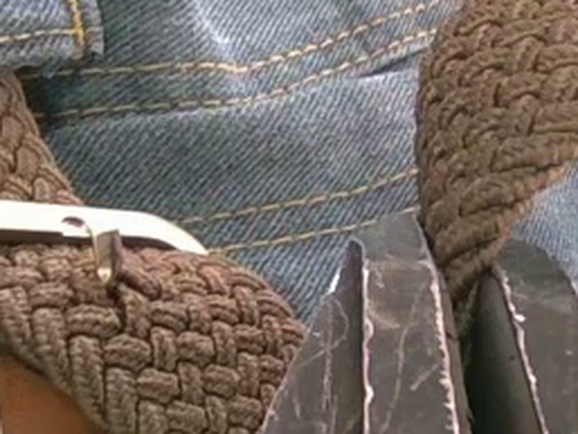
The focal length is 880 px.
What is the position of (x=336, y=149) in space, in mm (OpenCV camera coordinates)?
(8, -11, 146)

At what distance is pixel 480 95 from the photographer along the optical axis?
0.085 m

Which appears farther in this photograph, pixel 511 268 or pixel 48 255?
pixel 48 255

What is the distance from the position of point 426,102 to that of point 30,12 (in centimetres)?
5.6

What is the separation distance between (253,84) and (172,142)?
0.020 meters

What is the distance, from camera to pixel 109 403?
9.8cm

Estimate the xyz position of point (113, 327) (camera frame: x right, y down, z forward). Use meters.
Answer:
(-0.019, 0.012, 0.101)

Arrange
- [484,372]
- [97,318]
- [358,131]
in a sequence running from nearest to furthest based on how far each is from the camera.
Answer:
[484,372], [97,318], [358,131]

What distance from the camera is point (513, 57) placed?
8.5cm

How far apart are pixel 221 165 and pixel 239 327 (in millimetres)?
37

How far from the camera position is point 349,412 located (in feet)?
0.217

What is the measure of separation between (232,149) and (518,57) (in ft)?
0.201

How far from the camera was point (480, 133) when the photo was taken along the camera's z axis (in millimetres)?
84

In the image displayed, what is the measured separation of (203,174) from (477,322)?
0.214ft

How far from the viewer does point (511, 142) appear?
0.265ft

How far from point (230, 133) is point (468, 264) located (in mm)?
64

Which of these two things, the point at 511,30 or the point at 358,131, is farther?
the point at 358,131

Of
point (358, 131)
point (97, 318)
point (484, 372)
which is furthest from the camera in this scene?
point (358, 131)

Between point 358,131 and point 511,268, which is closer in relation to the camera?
point 511,268

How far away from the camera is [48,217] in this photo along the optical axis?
10.6cm

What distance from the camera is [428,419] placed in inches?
2.53

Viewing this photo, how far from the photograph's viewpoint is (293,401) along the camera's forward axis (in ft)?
0.228

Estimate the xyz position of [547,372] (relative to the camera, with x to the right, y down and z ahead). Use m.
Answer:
(0.020, 0.012, 0.068)
